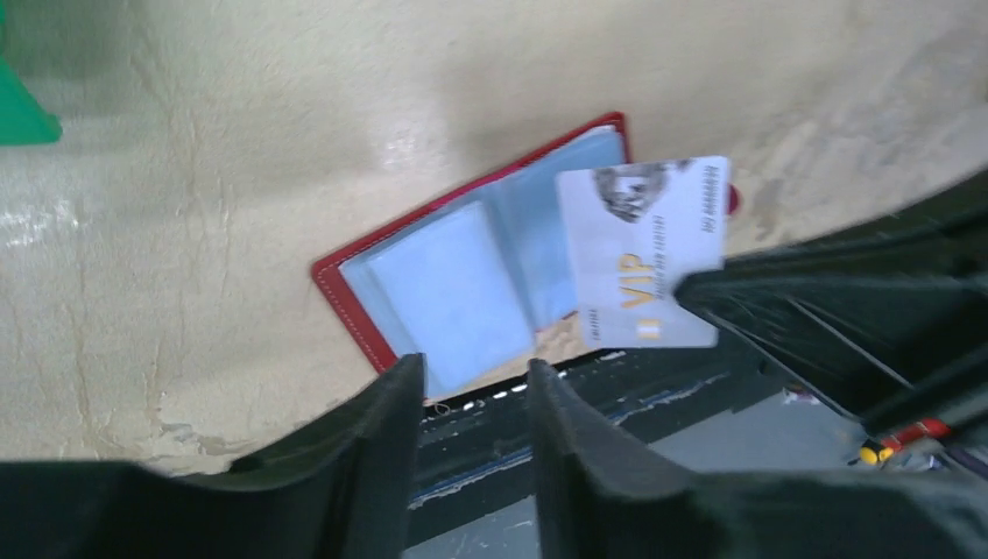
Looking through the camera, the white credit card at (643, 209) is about 0.169 m away.
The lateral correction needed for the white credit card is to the right.
